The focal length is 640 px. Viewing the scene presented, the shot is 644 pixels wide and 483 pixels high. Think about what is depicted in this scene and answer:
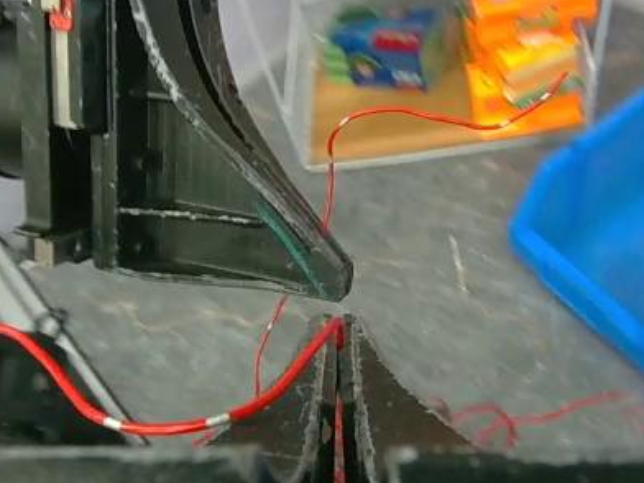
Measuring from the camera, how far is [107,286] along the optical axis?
0.682 meters

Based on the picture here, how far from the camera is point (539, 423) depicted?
0.499 m

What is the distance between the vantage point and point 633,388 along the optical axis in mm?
495

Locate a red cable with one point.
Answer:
(176, 427)

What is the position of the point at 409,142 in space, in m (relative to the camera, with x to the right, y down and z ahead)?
(0.093, -0.105, 0.680)

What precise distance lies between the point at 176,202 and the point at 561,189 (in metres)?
0.390

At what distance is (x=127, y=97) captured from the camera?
0.205 m

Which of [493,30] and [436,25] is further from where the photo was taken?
[436,25]

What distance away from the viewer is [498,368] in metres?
0.531

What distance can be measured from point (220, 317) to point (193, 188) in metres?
0.421

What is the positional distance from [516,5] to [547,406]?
1.114ft

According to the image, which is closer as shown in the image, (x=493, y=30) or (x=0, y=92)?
(x=0, y=92)

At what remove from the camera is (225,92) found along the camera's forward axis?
223mm

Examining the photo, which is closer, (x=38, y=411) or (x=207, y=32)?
(x=207, y=32)

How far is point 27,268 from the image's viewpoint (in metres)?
0.726

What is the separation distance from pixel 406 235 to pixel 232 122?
427mm

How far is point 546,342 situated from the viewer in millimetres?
534

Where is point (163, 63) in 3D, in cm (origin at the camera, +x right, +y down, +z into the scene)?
(-4.8, -5.4, 19.6)
